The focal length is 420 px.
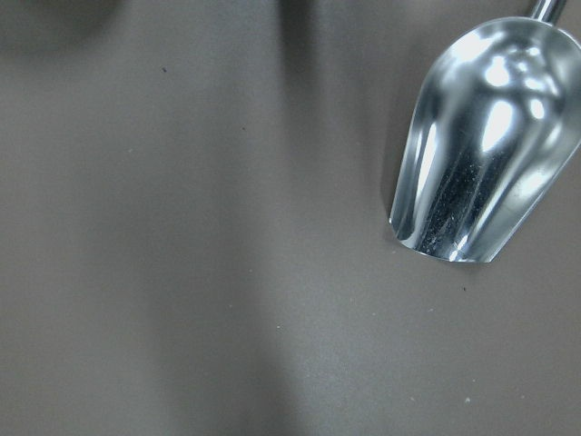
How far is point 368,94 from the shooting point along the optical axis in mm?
279

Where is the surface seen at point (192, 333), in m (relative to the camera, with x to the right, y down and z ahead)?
(-0.070, 0.083, 0.296)

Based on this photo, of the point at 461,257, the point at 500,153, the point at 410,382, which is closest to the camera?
the point at 500,153

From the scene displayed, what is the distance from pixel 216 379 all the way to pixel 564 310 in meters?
0.247

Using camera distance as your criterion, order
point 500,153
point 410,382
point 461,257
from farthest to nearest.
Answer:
point 410,382, point 461,257, point 500,153

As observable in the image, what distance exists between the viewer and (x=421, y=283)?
0.289 meters

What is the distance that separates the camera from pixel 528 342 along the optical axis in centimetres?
29.2

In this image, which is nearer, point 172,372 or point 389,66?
point 389,66

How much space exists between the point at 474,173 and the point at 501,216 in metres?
0.033

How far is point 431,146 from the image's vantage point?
0.850 feet

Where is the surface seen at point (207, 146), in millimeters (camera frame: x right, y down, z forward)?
(-57, -47, 284)

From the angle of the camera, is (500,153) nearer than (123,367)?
Yes

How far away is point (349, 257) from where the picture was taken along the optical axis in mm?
289

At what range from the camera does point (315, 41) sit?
0.277 meters

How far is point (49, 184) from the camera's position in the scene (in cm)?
28.9

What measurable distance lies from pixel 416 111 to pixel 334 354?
17.2 cm

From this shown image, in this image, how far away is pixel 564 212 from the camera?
0.283m

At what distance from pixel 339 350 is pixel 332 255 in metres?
0.067

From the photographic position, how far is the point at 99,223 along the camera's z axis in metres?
0.291

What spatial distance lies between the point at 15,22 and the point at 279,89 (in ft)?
0.600

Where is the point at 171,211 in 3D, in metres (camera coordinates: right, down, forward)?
(-0.083, -0.004, 0.289)

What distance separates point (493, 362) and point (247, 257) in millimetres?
187
